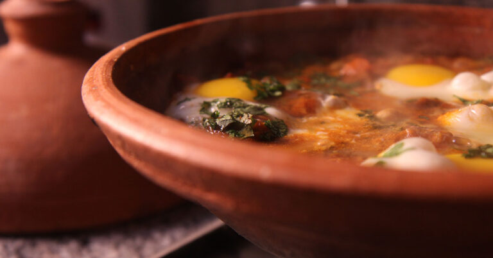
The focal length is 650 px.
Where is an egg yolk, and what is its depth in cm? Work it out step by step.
Location: (419, 74)
Endpoints: (386, 75), (454, 74)
Apparent size = √((454 − 386)² + (75 − 74)²) = 68 px
Actual size ≈ 4.2 cm
Distance = focal length × actual size ÷ apparent size = 650 × 4.2 ÷ 68 = 40.1 cm
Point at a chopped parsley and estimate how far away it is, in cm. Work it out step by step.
Location: (239, 119)
Endpoints: (200, 110), (287, 131)
Apparent size = √((287 − 200)² + (131 − 110)²) = 89 px
Actual size ≈ 4.3 cm
Distance = focal length × actual size ÷ apparent size = 650 × 4.3 ÷ 89 = 31.4 cm
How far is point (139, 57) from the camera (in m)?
0.33
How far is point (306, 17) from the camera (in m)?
0.43
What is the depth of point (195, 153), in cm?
22.7
